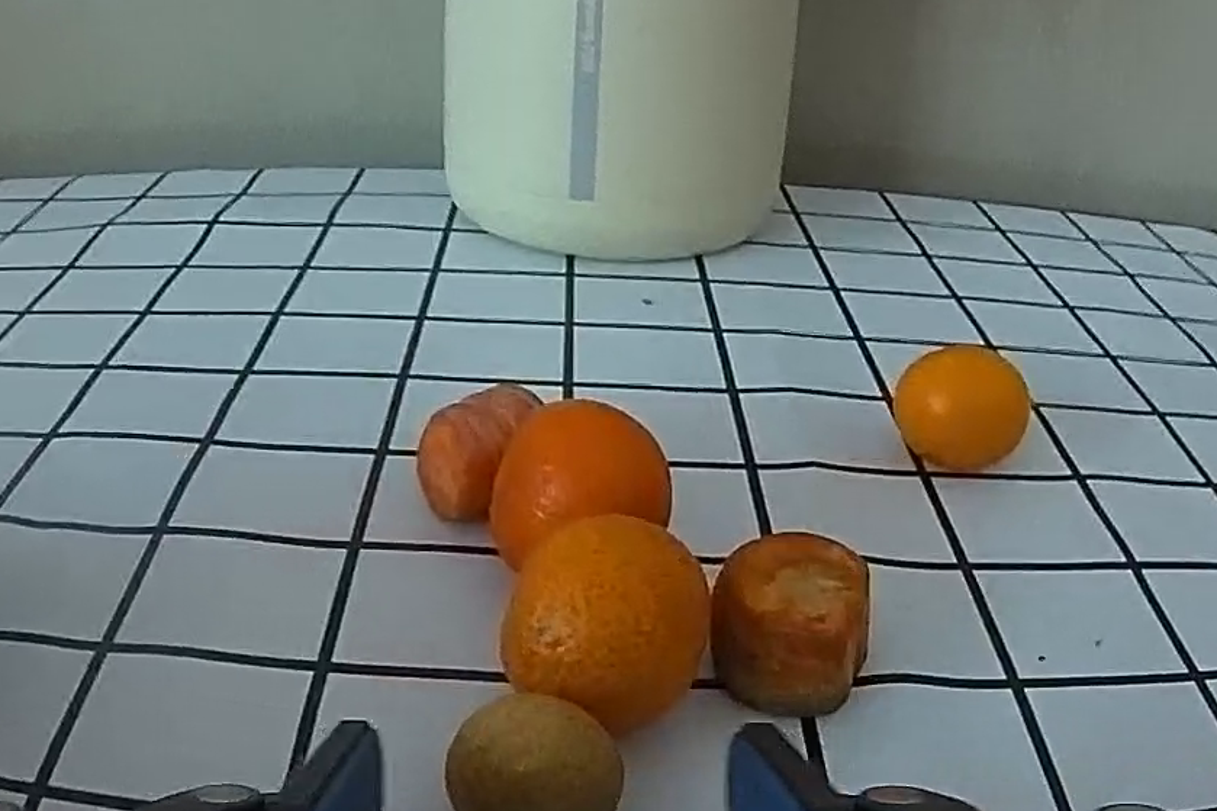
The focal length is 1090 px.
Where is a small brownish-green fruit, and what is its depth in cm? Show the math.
Position in the image: (530, 763)
Edges: (446, 770), (624, 770)
Size in pixels = 624 − 446 = 178 px
Real size ≈ 2.8 cm
Depth = focal length × real size / size in pixels = 1090 × 2.8 / 178 = 17.1 cm
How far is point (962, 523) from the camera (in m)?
0.257
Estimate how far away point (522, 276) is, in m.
0.372
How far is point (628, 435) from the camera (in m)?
0.217
